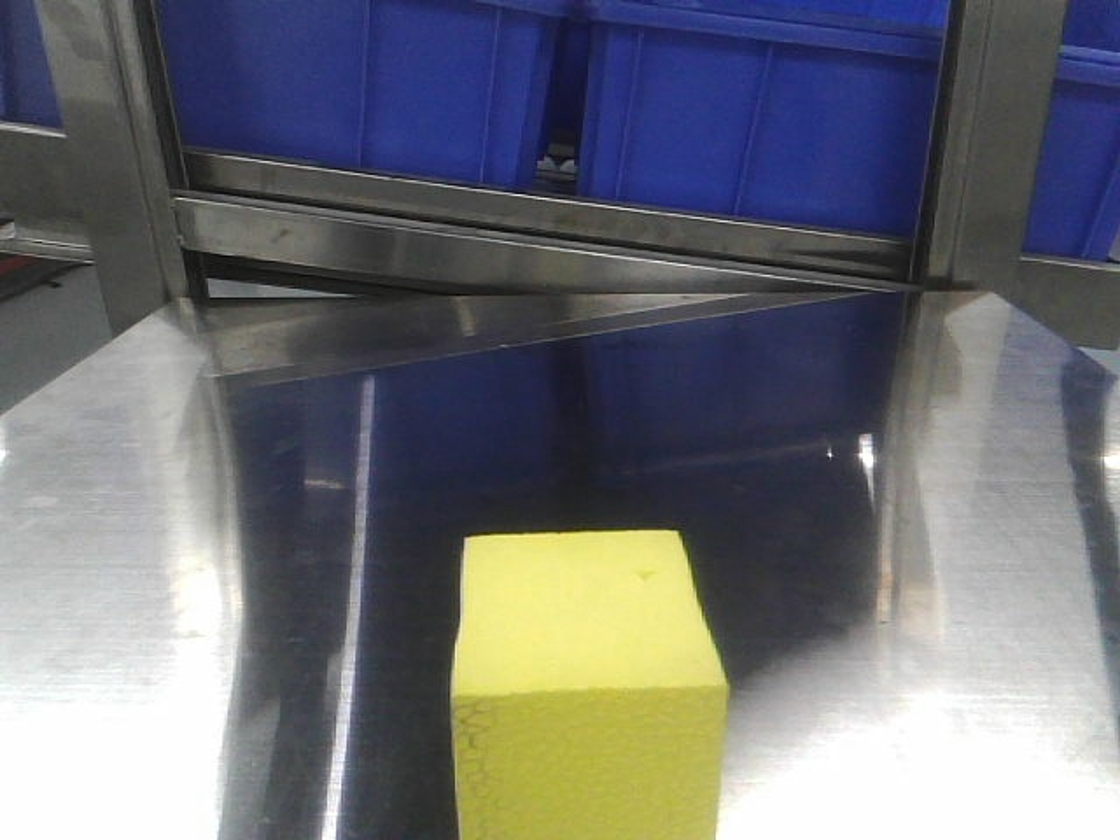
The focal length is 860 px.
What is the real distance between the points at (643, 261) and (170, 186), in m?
0.36
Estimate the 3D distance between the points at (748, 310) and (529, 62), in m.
0.27
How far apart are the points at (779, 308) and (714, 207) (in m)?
0.10
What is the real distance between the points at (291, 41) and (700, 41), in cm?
32.1
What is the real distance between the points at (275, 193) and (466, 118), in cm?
16.3
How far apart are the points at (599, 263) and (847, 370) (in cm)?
25.6
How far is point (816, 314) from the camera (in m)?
0.74
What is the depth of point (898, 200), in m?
0.71
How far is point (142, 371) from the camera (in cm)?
68.9
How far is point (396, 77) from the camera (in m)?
0.69
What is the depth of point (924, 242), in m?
0.67
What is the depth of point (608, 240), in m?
0.69
